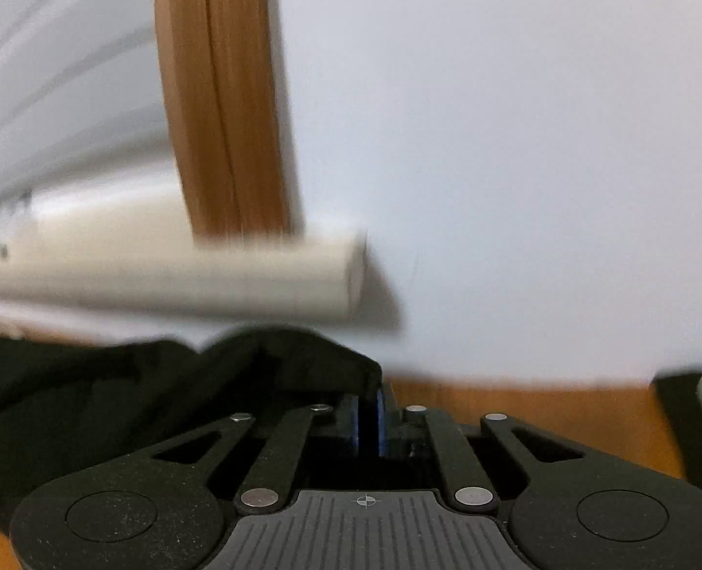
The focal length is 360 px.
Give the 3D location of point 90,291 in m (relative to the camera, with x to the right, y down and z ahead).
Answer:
(-0.208, 0.002, 0.237)

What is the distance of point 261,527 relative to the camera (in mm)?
48

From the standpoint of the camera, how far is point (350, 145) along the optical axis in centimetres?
18.4

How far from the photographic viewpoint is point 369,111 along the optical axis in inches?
6.77

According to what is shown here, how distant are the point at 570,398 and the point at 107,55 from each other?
1.691 feet

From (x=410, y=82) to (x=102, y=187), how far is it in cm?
37.3

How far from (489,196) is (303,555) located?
0.185 m

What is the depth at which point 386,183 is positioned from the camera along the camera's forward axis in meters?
0.192

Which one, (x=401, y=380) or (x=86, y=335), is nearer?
(x=401, y=380)

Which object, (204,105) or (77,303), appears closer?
(204,105)

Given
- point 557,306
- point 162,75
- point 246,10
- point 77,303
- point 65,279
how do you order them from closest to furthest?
point 246,10, point 162,75, point 557,306, point 65,279, point 77,303

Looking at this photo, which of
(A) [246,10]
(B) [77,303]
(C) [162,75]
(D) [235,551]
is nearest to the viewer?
(D) [235,551]

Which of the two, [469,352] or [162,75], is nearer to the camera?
[162,75]

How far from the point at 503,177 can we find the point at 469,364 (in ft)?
0.445

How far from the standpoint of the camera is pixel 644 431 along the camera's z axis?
19.9 centimetres

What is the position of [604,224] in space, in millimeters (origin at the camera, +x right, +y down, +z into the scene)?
(146, -38, 172)

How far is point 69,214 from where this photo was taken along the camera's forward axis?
0.374 meters

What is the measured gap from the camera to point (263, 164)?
0.599 feet

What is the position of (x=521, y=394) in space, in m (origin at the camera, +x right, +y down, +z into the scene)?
(0.132, 0.084, 0.250)

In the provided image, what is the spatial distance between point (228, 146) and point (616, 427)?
32.9cm

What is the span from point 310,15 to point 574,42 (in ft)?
0.436

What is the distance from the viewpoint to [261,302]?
0.667 ft

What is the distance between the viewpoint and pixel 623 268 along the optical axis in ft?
0.595
